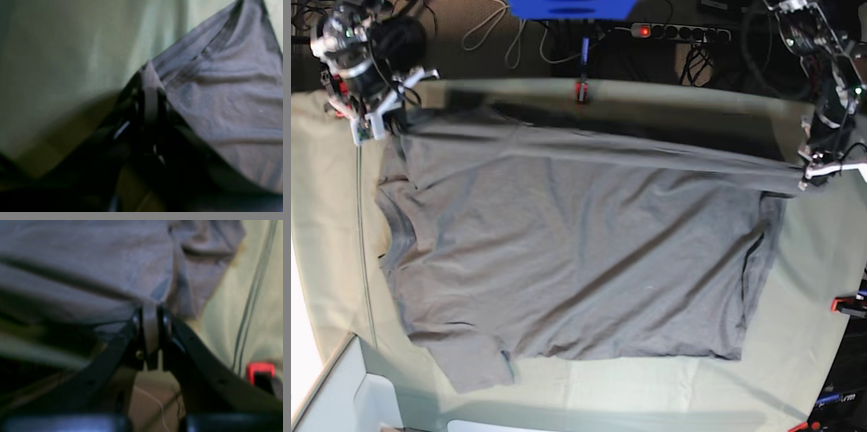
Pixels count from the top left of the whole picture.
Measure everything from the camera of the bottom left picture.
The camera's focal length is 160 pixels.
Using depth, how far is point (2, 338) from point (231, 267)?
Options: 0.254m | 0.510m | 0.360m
0.254m
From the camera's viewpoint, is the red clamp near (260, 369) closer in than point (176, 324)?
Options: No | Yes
No
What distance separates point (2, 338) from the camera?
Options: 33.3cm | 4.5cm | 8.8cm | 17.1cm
17.1cm
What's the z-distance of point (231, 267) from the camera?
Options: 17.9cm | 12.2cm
17.9cm
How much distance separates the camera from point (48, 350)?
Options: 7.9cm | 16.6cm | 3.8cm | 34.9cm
16.6cm
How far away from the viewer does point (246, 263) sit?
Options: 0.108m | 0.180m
0.180m
